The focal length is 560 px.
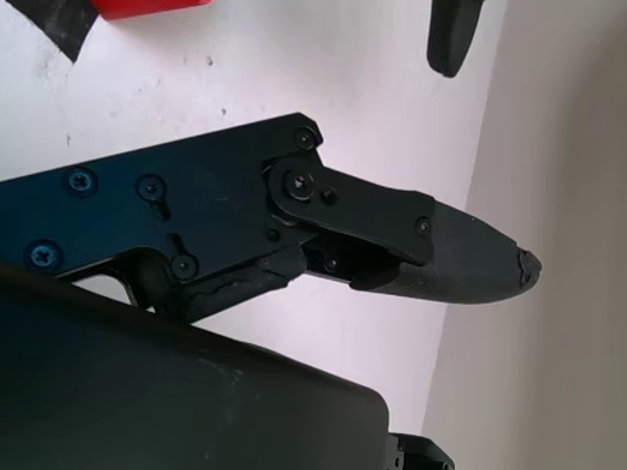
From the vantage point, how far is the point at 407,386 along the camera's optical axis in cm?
60.3

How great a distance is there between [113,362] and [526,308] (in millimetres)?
836

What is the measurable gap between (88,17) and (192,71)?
0.192ft

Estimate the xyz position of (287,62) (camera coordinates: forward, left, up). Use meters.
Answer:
(0.336, 0.015, 0.102)

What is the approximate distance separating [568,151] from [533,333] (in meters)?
0.32

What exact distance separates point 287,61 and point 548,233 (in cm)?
65.3

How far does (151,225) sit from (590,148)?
0.95 m

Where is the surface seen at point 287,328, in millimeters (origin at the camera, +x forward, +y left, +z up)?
(373, 17, -63)

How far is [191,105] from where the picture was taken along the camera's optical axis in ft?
0.87

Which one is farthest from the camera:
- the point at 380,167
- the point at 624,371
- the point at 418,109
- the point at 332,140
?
the point at 624,371

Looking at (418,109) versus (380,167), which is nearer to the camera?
(380,167)

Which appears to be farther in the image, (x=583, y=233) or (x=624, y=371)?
(x=583, y=233)

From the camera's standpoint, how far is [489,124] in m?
0.90

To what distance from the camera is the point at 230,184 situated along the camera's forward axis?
0.09m

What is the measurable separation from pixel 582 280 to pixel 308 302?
0.58 meters

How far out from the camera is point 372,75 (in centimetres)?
44.9

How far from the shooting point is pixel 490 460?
74.1 centimetres

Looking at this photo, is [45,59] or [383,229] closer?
[383,229]

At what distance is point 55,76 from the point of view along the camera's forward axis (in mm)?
202

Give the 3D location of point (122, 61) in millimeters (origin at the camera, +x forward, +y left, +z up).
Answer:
(228, 76, 69)

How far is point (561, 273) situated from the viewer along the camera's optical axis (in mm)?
822

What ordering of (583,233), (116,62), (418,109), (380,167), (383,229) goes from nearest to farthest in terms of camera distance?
1. (383,229)
2. (116,62)
3. (380,167)
4. (418,109)
5. (583,233)

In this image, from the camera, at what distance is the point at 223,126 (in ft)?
0.94
